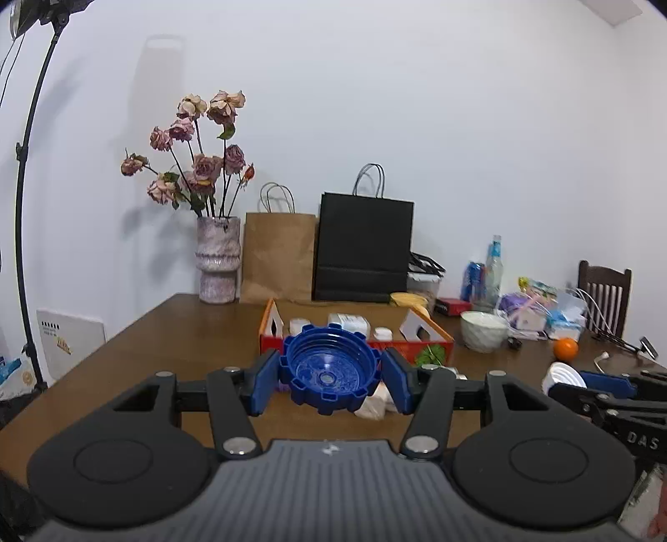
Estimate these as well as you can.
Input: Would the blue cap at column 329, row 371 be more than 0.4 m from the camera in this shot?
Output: nope
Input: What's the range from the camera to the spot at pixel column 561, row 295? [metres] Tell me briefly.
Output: The spot at pixel column 561, row 295 sits 0.795 m from the camera.
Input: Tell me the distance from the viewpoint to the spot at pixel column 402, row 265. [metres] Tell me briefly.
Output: The camera sees the spot at pixel column 402, row 265 at a depth of 0.854 m.
